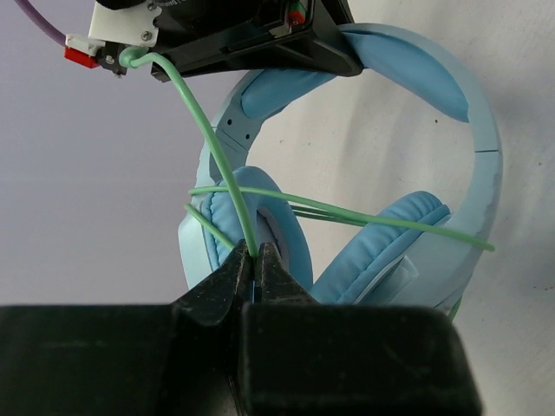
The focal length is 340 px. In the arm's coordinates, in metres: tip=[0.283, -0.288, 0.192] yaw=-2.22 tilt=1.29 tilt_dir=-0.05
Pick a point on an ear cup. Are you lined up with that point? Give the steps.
Ear cup: at (378, 244)
Going straight down, the gripper lands at: (349, 246)
Gap right in the image ~ 0.014 m
Gap up in the image ~ 0.001 m
Image right, in the arm's axes = (cos(yaw), sin(yaw)) = (cos(-2.22), sin(-2.22)) = (-0.605, -0.797)
Image up, in the arm's axes = (-sin(yaw), cos(yaw)) = (0.797, -0.605)
Move = gap right * image right + gap up * image up = 0.014 * (-0.605, -0.797) + 0.001 * (0.797, -0.605) = (-0.008, -0.012) m
Target = tip + move = (0.283, -0.288) + (-0.008, -0.012) = (0.275, -0.300) m
Distance to move = sqrt((-0.008)**2 + (-0.012)**2) = 0.014 m
Lined up (within 0.02 m)? 0.014 < 0.02, so yes
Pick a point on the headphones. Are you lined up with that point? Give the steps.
Headphones: at (400, 266)
Going straight down, the gripper lands at: (349, 246)
Gap right in the image ~ 0.023 m
Gap up in the image ~ -0.009 m
Image right, in the arm's axes = (cos(yaw), sin(yaw)) = (cos(-2.22), sin(-2.22)) = (-0.605, -0.797)
Image up, in the arm's axes = (-sin(yaw), cos(yaw)) = (0.797, -0.605)
Move = gap right * image right + gap up * image up = 0.023 * (-0.605, -0.797) + (-0.009) * (0.797, -0.605) = (-0.021, -0.013) m
Target = tip + move = (0.283, -0.288) + (-0.021, -0.013) = (0.262, -0.301) m
Distance to move = sqrt((-0.021)**2 + (-0.013)**2) = 0.025 m
Lined up (within 0.02 m)? 0.025 >= 0.02, so no
